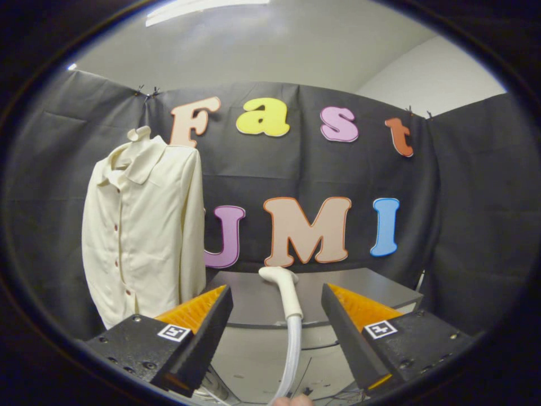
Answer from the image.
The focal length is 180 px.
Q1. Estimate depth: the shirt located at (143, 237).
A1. around 31.3 centimetres

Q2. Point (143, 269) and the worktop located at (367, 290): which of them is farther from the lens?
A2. the worktop located at (367, 290)

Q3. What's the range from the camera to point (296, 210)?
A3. around 70.3 centimetres

